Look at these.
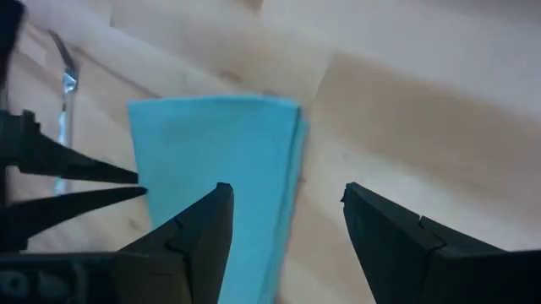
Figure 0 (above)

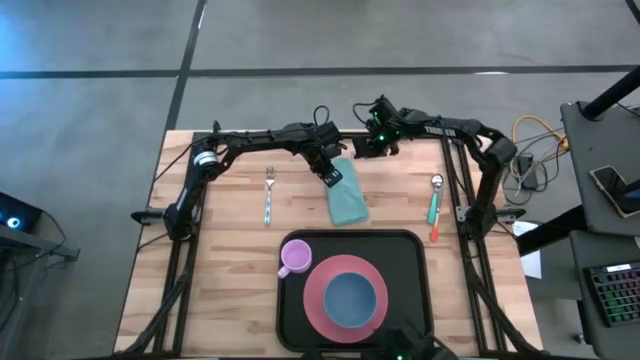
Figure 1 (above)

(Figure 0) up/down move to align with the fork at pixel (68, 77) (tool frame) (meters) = up by 0.025
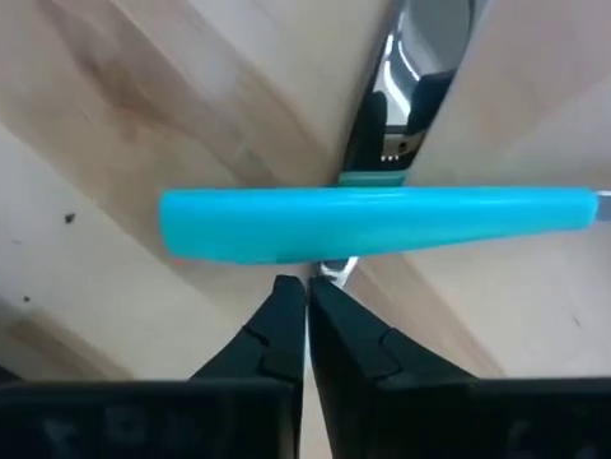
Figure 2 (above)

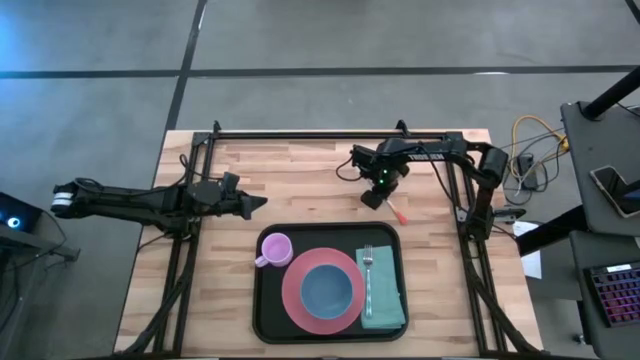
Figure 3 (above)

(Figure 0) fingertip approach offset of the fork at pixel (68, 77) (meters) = 0.229
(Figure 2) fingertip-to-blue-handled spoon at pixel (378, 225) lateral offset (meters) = right by 0.014
